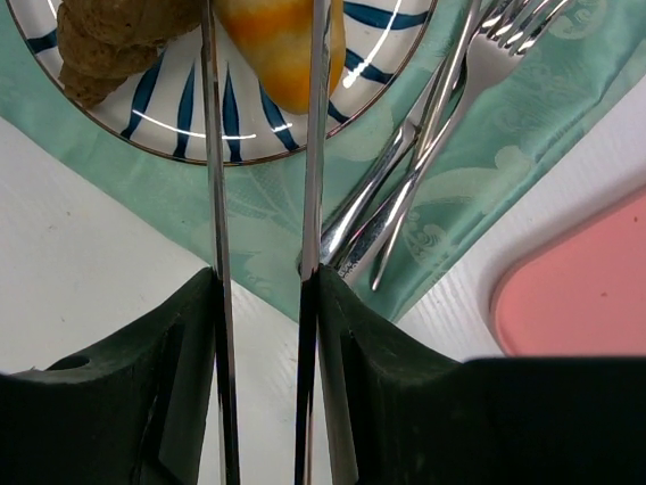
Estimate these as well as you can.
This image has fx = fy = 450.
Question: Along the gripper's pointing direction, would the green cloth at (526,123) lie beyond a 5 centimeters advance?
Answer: yes

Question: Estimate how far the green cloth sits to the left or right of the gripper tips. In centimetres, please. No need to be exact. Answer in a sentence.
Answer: Lining my fingers up with the green cloth takes a sideways move of 12 centimeters to the right.

